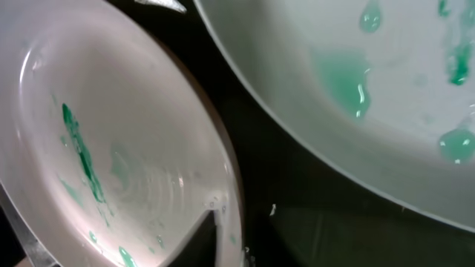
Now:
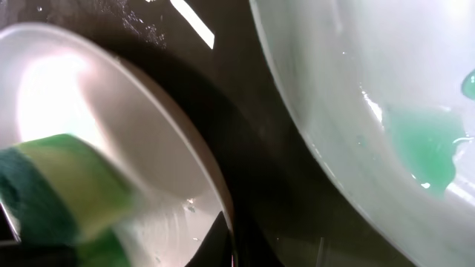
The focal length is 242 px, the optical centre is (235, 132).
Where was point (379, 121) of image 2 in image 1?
[307, 63]
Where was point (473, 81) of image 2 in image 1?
[365, 19]
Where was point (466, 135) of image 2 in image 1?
[371, 65]
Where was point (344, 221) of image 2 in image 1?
[296, 162]
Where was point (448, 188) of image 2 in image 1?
[366, 113]
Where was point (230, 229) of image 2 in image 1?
on the gripper
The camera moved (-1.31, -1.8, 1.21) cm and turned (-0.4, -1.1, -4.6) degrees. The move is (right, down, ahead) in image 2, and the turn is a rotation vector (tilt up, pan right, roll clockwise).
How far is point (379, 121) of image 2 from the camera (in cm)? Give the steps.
Match in image 1: (307, 63)
Lens distortion: small
Corrected for the turn = (307, 63) rotated by (0.4, 1.1, 4.6) degrees = (318, 67)
Disparity in x = 318 − 379 = -61 px
Pixels from centre = 318 − 235 = 83 px
Depth = (focal length × move right − pixels from centre × move ahead) / disparity = (242 × (-1.31) − 83 × 1.21) / (-61) = (-317.02 − 100.43) / (-61) = -417.45 / (-61) = 6.8 cm
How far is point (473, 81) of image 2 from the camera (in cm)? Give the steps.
Match in image 1: (365, 19)
Lens distortion: small
Corrected for the turn = (365, 19) rotated by (0.4, 1.1, 4.6) degrees = (380, 27)
Disparity in x = 380 − 473 = -93 px
Pixels from centre = 380 − 235 = 145 px
Depth = (focal length × move right − pixels from centre × move ahead) / disparity = (242 × (-1.31) − 145 × 1.21) / (-93) = (-317.02 − 175.45) / (-93) = -492.47 / (-93) = 5.3 cm
